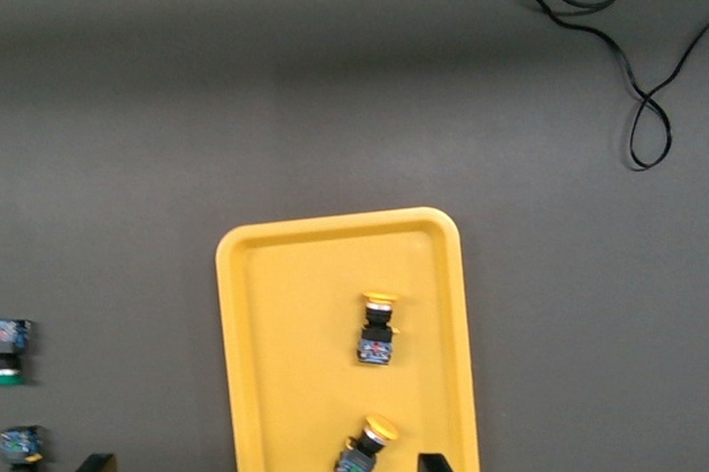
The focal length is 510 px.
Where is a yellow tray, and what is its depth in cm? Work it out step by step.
Position in the image: (294, 280)
Opposite edges: (228, 378), (468, 355)
Span in pixels = √((468 − 228)² + (378 − 355)²) = 241 px
Physical span ≈ 26.6 cm
Depth = focal length × physical span ÷ span in pixels = 510 × 26.6 ÷ 241 = 56.3 cm
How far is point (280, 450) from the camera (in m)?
0.60
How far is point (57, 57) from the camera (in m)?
0.61
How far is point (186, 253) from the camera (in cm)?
60.1
